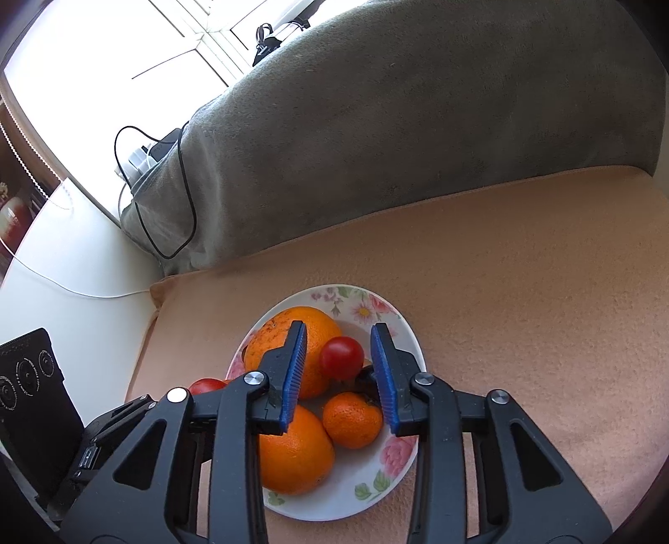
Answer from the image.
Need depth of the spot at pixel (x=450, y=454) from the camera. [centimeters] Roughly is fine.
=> 4
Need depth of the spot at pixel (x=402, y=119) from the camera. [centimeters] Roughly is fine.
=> 16
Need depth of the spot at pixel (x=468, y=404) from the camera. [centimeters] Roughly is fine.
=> 6
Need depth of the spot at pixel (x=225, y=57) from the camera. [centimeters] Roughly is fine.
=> 69
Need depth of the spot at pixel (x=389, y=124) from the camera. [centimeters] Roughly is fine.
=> 17
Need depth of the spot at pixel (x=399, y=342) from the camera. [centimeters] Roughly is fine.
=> 15
